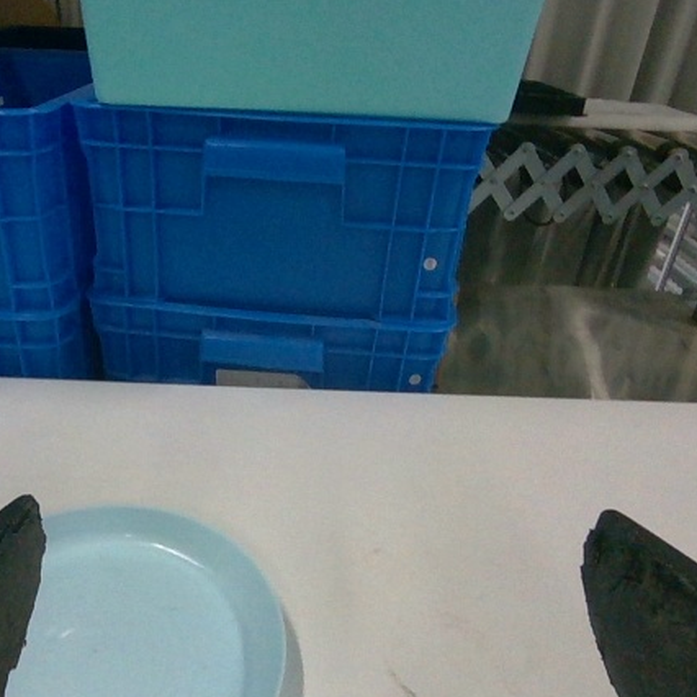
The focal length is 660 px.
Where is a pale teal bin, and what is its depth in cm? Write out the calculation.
Pixel: (310, 35)
Edge pixels: (89, 45), (529, 45)
Size in the image = 529 - 89 = 440 px
Actual size ~ 29.9 cm
Distance from the camera = focal length * actual size / size in the image = 660 * 29.9 / 440 = 44.9 cm
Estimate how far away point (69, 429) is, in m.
0.481
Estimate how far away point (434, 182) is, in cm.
48.3
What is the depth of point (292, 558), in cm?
37.8
